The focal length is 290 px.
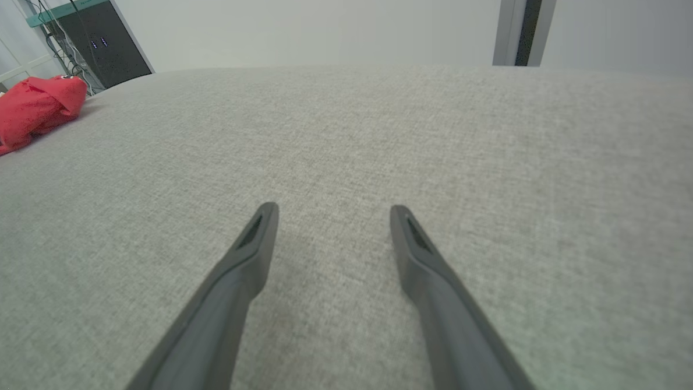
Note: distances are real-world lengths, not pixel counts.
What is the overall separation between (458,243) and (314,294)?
5.2 cm

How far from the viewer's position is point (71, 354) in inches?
3.57

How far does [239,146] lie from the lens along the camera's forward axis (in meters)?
0.17

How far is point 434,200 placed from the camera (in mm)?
115

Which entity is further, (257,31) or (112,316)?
(257,31)

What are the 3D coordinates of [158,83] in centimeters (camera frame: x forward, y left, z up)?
(33.9, 23.3, 13.9)

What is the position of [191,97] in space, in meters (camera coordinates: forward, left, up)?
(0.268, 0.150, 0.094)

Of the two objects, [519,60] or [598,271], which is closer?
[598,271]

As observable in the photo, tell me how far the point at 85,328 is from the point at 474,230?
5.75 inches

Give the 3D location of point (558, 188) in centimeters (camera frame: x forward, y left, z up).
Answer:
(10.9, -8.1, 0.2)

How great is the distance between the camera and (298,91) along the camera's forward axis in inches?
9.03

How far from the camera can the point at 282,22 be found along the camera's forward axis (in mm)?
585

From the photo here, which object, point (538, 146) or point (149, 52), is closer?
point (538, 146)

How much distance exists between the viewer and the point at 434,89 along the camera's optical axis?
0.623 ft

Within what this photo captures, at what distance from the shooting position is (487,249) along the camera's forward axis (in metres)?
0.10

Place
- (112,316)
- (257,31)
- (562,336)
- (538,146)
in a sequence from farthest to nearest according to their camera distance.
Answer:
1. (257,31)
2. (538,146)
3. (112,316)
4. (562,336)

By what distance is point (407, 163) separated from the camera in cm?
13.4

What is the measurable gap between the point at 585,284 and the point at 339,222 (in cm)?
8.0

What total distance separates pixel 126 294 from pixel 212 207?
4.9 centimetres

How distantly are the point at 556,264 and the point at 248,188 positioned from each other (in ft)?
0.42

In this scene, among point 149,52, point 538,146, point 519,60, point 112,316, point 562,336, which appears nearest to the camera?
point 562,336

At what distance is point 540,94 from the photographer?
0.17 metres

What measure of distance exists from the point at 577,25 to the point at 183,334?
1.845 ft
